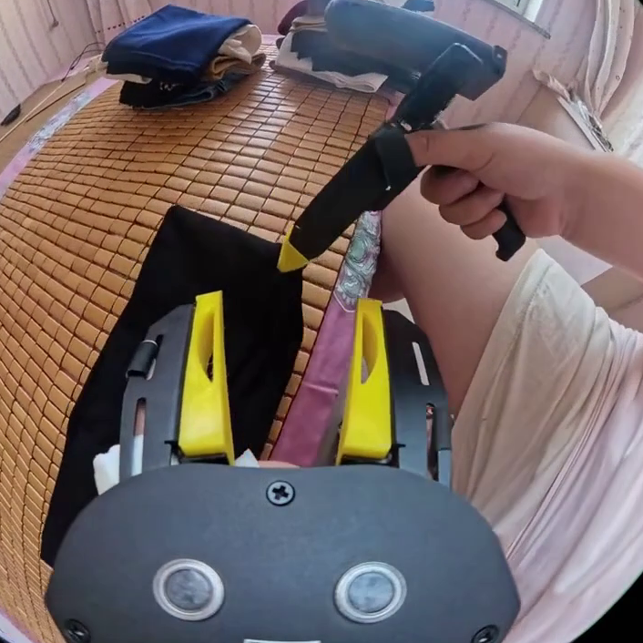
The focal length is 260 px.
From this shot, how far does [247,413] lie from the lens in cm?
29.4

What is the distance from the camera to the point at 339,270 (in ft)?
1.249

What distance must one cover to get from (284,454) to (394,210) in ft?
1.285

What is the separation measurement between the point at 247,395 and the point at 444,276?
278 millimetres

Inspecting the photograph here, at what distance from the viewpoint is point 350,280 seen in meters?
0.395

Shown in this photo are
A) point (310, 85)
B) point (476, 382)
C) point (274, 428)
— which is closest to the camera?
point (476, 382)

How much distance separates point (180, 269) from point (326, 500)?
0.351 meters

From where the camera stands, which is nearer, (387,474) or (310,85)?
(387,474)

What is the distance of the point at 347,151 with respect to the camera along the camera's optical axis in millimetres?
436

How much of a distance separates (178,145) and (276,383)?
20.25 inches

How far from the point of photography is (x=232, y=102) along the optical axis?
460mm

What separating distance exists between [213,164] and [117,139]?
0.337m

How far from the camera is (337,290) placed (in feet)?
1.253

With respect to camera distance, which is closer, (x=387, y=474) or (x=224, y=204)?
(x=387, y=474)

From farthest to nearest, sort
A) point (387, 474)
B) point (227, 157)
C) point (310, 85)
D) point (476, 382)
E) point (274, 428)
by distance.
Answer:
point (310, 85), point (227, 157), point (274, 428), point (476, 382), point (387, 474)

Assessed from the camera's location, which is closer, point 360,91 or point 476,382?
point 476,382

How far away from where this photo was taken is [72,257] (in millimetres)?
313

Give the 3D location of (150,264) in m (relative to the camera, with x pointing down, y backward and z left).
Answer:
(-0.079, -0.316, 0.249)

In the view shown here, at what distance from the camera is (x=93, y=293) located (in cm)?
30.3

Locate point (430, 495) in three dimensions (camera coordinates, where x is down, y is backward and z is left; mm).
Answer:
(41, -51, -26)

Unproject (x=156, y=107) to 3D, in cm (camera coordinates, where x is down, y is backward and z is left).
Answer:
(-56.5, -43.6, 43.1)

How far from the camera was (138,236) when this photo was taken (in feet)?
1.102

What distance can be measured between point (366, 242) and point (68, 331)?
519 millimetres
